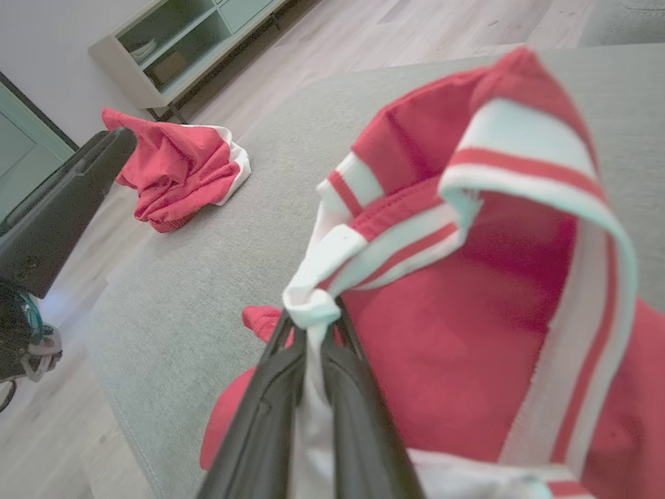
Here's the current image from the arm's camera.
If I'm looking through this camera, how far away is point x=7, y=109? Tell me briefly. Estimated at 1.63 m.
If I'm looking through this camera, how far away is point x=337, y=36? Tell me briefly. Estimated at 1.74 m.
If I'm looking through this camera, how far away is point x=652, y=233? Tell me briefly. Estimated at 0.16 m.
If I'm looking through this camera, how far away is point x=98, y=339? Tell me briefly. Estimated at 0.35 m.
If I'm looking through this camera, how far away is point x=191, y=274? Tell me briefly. Estimated at 0.32 m.
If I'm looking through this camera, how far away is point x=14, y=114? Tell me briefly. Estimated at 1.65 m.
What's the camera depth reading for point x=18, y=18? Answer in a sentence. It's roughly 1.49 m from the lens.
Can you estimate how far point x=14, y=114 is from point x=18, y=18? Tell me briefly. About 0.45 m apart.
